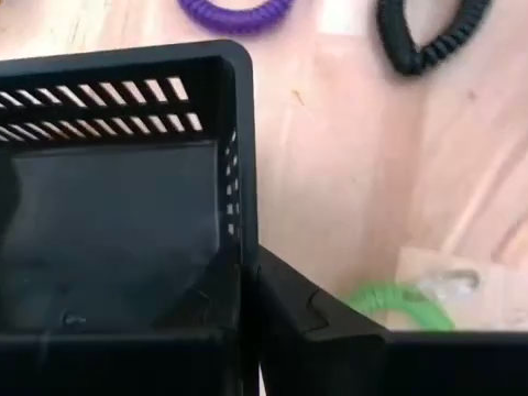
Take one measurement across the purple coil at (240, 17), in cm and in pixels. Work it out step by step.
Physical span ~ 3.9 cm
Endpoints: (190, 17), (284, 17)
Apparent span = 284 - 190 = 94 px
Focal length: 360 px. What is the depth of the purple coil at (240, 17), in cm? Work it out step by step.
Depth = focal length * physical span / apparent span = 360 * 3.9 / 94 = 14.9 cm
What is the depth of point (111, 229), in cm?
15.0
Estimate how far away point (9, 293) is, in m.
0.15
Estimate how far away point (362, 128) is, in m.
0.14
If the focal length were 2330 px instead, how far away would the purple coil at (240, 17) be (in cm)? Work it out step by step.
Depth = focal length * physical span / apparent span = 2330 * 3.9 / 94 = 96.7 cm
